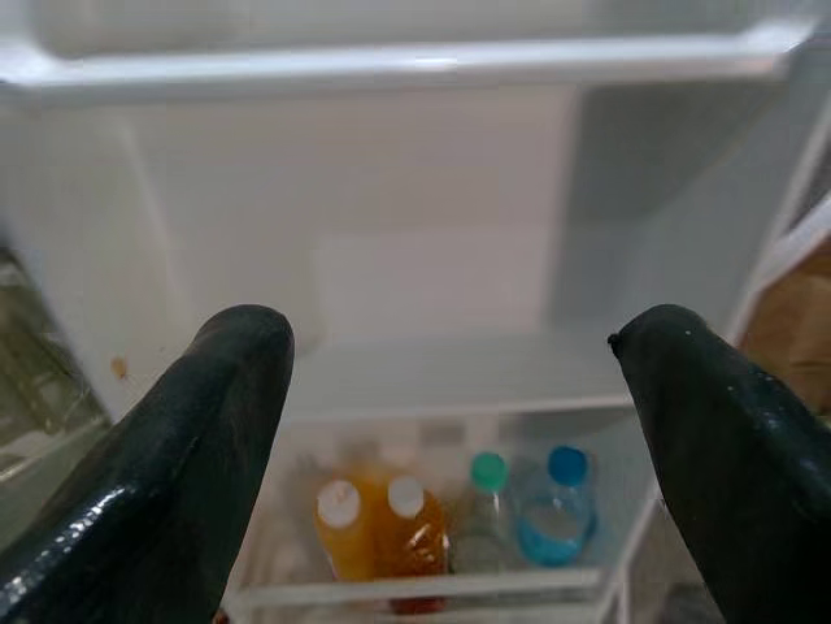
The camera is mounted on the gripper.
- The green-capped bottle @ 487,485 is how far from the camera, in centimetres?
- The depth is 42.9 centimetres.
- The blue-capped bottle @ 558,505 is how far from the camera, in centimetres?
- The depth is 42.4 centimetres.
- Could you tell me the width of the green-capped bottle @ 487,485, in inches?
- I'd estimate 1.7 inches.
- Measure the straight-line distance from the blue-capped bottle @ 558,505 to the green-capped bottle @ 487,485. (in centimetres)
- 6.0 centimetres or so.
